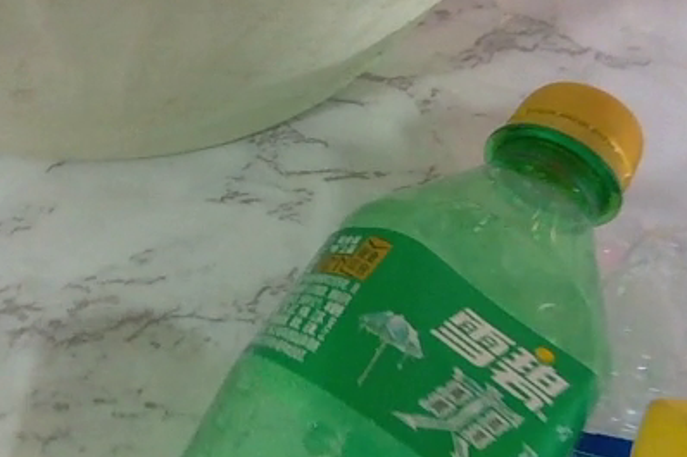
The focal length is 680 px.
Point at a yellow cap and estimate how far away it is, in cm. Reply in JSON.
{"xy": [575, 111], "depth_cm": 14.5}
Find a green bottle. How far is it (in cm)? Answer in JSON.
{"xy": [377, 456], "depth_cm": 10.2}
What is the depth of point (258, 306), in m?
0.16
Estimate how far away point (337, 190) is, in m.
0.17
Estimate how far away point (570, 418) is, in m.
0.11
